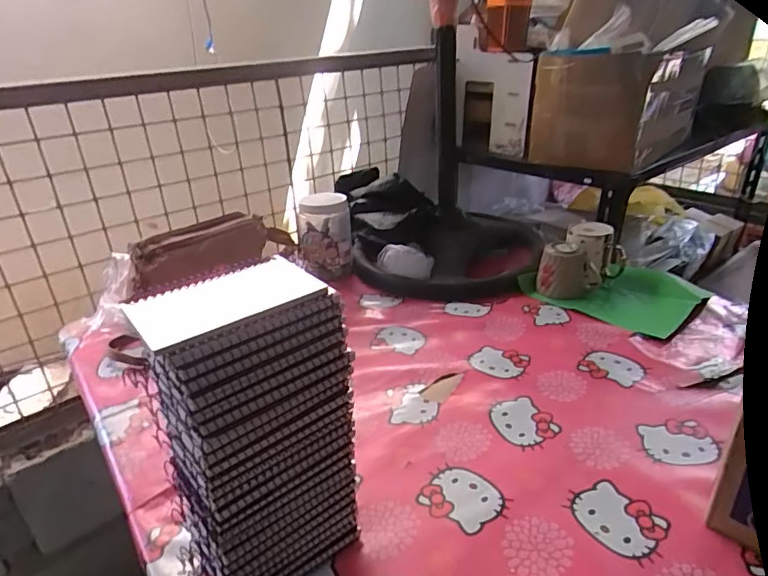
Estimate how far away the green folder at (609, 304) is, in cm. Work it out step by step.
Opposite edges: (521, 275), (688, 318)
Real size: about 30.3 cm
Size in pixels = sqrt((688 - 521)^2 + (318 - 275)^2) = 172 px
Focal length: about 510 px
Depth = focal length * real size / size in pixels = 510 * 30.3 / 172 = 89.8 cm
